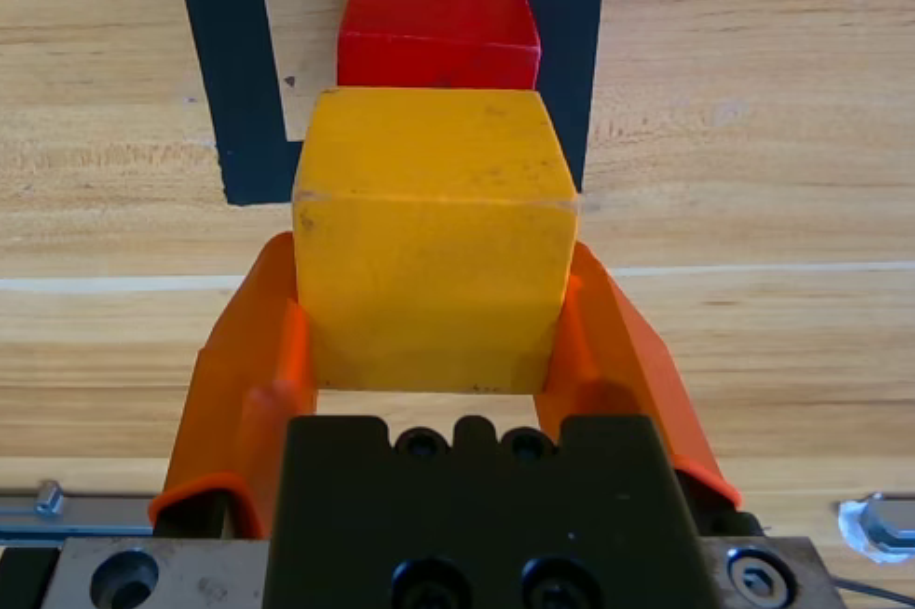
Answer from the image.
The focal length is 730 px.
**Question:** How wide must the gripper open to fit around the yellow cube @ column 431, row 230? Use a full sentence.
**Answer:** The real width of the yellow cube @ column 431, row 230 is roughly 1.7 inches.

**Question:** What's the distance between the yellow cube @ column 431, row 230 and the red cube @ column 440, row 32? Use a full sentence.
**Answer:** The vector from the yellow cube @ column 431, row 230 to the red cube @ column 440, row 32 has a length of 2.0 inches.

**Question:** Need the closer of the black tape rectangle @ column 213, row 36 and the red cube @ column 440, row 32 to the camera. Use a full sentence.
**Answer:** When the black tape rectangle @ column 213, row 36 and the red cube @ column 440, row 32 are compared by distance to the camera, the closer is the red cube.

